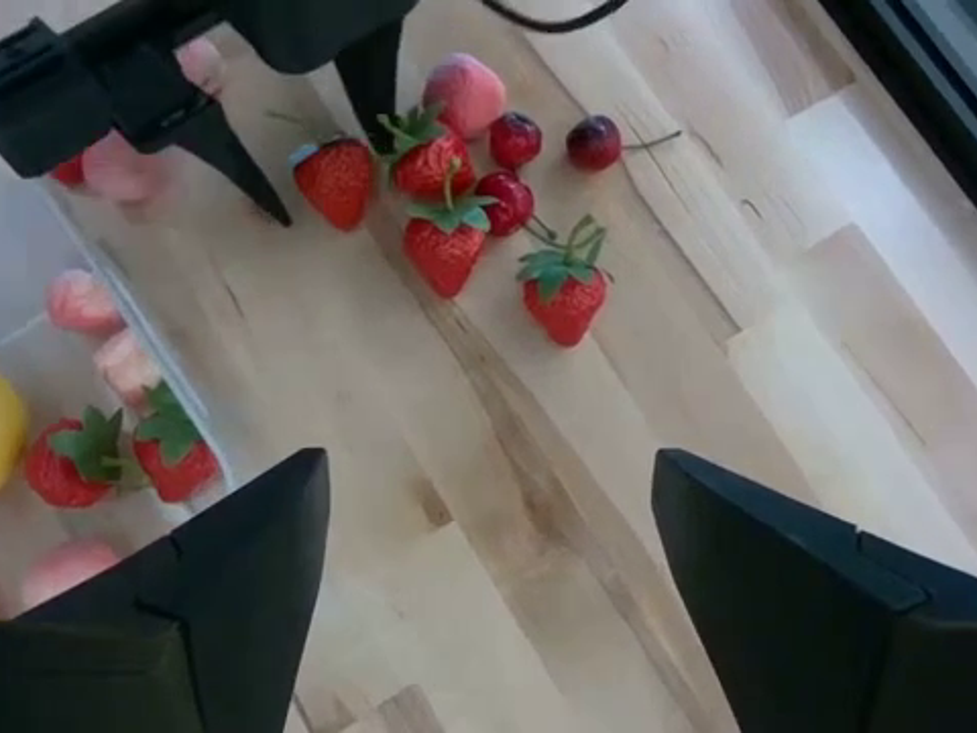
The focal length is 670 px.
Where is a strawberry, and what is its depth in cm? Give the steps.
Position in the image: (72, 459)
Edge pixels: (73, 420), (73, 505)
Span in pixels = 505 − 420 = 85 px
Real span ≈ 3.1 cm
Depth = focal length × real span ÷ span in pixels = 670 × 3.1 ÷ 85 = 24.4 cm
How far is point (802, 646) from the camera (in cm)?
7.4
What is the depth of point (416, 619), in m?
0.255
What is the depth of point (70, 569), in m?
0.225
